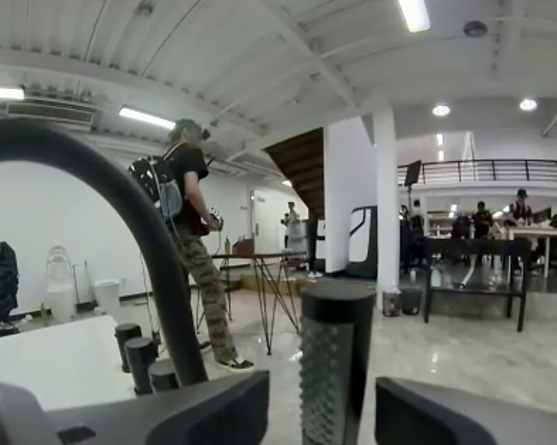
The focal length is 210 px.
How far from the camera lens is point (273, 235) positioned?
5.44 m

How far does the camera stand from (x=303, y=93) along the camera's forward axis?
2.87m

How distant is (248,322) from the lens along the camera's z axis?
83.13 inches

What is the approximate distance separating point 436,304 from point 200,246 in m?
2.73

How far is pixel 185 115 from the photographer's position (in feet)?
10.84

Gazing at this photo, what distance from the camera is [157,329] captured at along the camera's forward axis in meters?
2.01

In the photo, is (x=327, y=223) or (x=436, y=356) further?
(x=327, y=223)

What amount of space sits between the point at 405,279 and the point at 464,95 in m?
2.44

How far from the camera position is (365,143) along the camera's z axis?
4.16 m

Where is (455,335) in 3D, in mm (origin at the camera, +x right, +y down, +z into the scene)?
(1500, 913, 1236)

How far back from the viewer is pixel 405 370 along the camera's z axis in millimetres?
958

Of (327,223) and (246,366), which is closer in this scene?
(246,366)

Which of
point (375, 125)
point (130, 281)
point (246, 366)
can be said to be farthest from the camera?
point (130, 281)

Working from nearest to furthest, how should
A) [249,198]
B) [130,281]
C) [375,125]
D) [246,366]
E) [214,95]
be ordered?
[246,366] < [375,125] < [214,95] < [130,281] < [249,198]

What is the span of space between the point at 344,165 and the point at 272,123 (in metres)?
1.43

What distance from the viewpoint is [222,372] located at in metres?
1.14

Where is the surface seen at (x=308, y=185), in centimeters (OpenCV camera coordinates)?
(64.6, -81.5, 468.5)

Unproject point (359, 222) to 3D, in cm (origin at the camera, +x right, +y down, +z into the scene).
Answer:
(116.3, -2.8, 294.1)

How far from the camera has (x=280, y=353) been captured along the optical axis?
1381mm

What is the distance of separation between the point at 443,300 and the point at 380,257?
3.919 feet

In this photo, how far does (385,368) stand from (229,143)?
433.0cm

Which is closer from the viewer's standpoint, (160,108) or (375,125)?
(375,125)

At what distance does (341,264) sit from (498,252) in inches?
83.04
